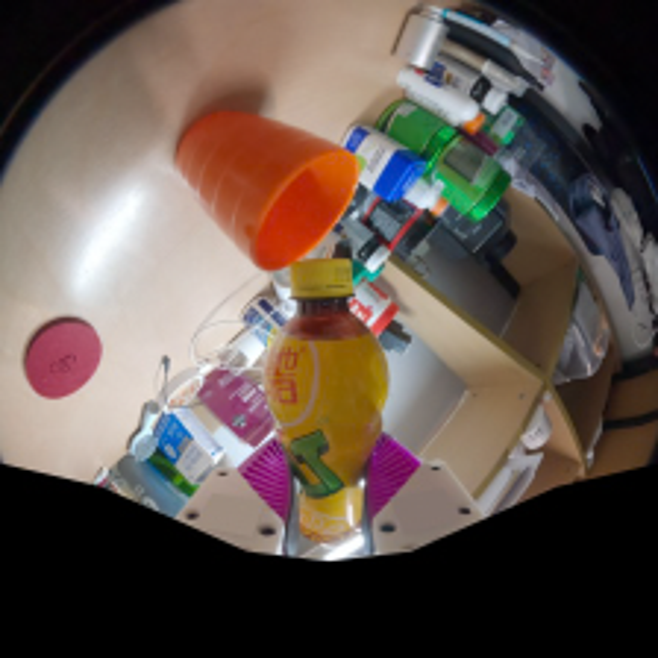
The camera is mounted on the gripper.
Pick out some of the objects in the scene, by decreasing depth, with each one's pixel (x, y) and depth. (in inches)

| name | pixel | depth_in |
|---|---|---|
| purple box | [236, 400] | 17.5 |
| green plastic bottle | [157, 459] | 15.5 |
| wooden shelf | [486, 427] | 15.1 |
| blue and white box | [180, 433] | 14.4 |
| green plastic bottle | [474, 183] | 8.8 |
| orange plastic cup | [271, 186] | 3.5 |

